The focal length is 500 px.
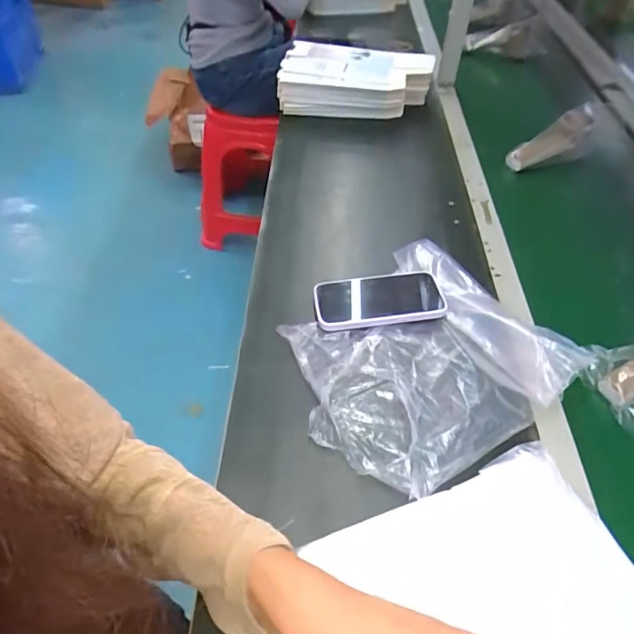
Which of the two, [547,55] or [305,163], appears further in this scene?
[547,55]

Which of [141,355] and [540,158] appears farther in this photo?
[141,355]

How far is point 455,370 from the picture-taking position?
1.698ft

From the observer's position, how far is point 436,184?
2.476 ft

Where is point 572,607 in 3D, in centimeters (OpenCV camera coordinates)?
(19.3, 21.9, 38.1)

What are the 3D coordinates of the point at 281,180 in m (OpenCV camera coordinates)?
(-0.057, -0.221, 0.815)

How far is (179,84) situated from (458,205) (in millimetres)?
1441

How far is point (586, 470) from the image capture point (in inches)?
18.87

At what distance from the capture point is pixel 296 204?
2.667 ft

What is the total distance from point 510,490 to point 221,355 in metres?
1.272

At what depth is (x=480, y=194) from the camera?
75.5 cm

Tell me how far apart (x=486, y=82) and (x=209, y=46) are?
2.257 feet

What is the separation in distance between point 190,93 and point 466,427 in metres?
1.745

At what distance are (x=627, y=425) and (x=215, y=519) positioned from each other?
41.4cm

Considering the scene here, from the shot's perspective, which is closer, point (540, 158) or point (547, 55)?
point (540, 158)

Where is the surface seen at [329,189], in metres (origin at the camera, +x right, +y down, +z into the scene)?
(0.021, -0.202, 0.804)

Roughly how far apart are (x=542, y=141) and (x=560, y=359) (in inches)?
17.15

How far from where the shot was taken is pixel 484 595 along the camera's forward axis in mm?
398

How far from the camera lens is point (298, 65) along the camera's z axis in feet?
2.918

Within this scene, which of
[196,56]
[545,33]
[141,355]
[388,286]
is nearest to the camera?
[388,286]

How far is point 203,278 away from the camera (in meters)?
1.687

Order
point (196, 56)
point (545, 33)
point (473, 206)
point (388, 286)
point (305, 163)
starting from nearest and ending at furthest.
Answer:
1. point (388, 286)
2. point (473, 206)
3. point (305, 163)
4. point (545, 33)
5. point (196, 56)

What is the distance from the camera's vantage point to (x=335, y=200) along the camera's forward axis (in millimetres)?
789
